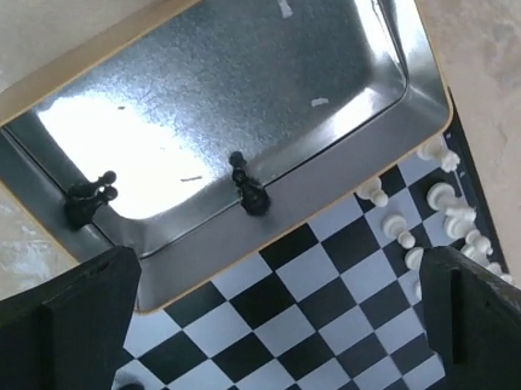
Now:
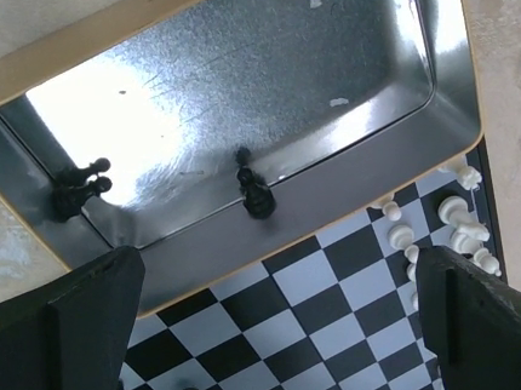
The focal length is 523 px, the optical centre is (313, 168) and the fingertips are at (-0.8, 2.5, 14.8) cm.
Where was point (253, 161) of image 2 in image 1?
[246, 163]
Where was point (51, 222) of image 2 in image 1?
[66, 231]
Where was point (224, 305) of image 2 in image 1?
[233, 304]
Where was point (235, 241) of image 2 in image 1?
[234, 238]
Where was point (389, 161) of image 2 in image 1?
[370, 152]
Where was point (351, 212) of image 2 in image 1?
[338, 199]
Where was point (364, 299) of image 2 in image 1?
[367, 291]
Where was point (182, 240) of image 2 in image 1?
[186, 243]
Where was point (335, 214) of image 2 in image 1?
[323, 203]
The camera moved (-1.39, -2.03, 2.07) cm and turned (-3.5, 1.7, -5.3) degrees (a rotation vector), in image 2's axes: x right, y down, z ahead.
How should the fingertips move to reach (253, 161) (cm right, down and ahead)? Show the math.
Same point in image 1: (246, 163)
Lens distortion: small
Corrected for the turn = (246, 163) rotated by (3.5, -1.7, 5.3) degrees = (232, 124)
Parallax in y = 124 - 161 = -37 px
Pixels from centre = 124 - 168 = -44 px
Depth = (focal length * move down - pixels from centre * move ahead) / parallax = (523 * (-2.03) - (-44) * 2.07) / (-37) = (-1061.69 - (-91.08)) / (-37) = -970.61 / (-37) = 26.2 cm
Right of the camera = (x - centre x) * depth / focal length = (253 - 313) * 26.2 / 523 = -3.0 cm
Down from the camera = (y - centre y) * depth / focal length = (161 - 168) * 26.2 / 523 = -0.4 cm
Offset = (right, down, depth) - fingertips = (-3.0, -0.4, 26.2) - (-0.8, 2.5, 14.8) = (-2.2, -2.9, 11.4) cm
Between the fingers? no
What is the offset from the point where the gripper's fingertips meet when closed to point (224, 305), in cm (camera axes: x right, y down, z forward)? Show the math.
Same point in image 1: (233, 304)
Lens distortion: small
Corrected for the turn = (233, 304) rotated by (3.5, -1.7, 5.3) degrees = (208, 262)
Parallax in y = 262 - 305 = -43 px
Pixels from centre = 262 - 168 = 94 px
Depth = (focal length * move down - pixels from centre * move ahead) / parallax = (523 * (-2.03) - 94 * 2.07) / (-43) = (-1061.69 - 194.58) / (-43) = -1256.27 / (-43) = 29.2 cm
Right of the camera = (x - centre x) * depth / focal length = (224 - 313) * 29.2 / 523 = -5.0 cm
Down from the camera = (y - centre y) * depth / focal length = (305 - 168) * 29.2 / 523 = 7.6 cm
Offset = (right, down, depth) - fingertips = (-5.0, 7.6, 29.2) - (-0.8, 2.5, 14.8) = (-4.2, 5.1, 14.4) cm
Between the fingers? no
